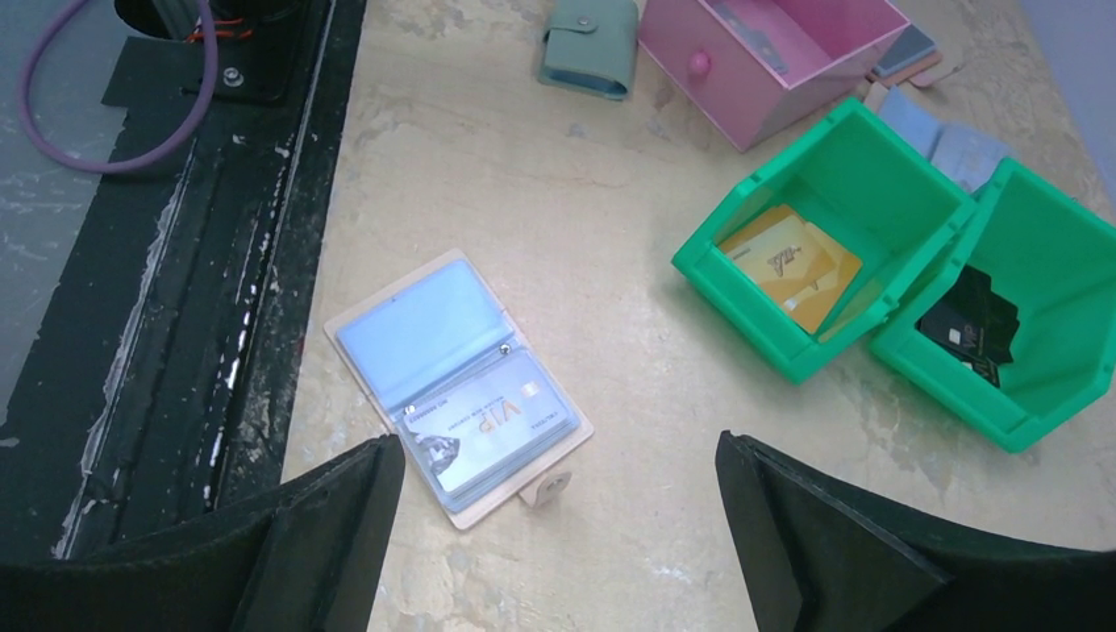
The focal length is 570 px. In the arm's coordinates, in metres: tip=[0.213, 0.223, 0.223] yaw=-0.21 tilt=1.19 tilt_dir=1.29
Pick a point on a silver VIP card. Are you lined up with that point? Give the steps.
Silver VIP card: pixel (482, 420)
Spot straight below the gripper: (501, 539)
Gap right in the image ≈ -0.015 m
Gap up in the image ≈ 0.066 m
Image right, in the arm's axes = (cos(yaw), sin(yaw)) = (cos(-0.21), sin(-0.21)) = (0.978, -0.208)
Image up, in the arm's axes = (-sin(yaw), cos(yaw)) = (0.208, 0.978)
Move = gap right × image right + gap up × image up = -0.015 × (0.978, -0.208) + 0.066 × (0.208, 0.978) = (-0.001, 0.068) m
Goal = tip + move = (0.213, 0.223) + (-0.001, 0.068) = (0.212, 0.291) m
Distance to move = √((-0.001)² + 0.068²) = 0.068 m
Lined up (within 0.02 m)? 0.068 ≥ 0.02, so no
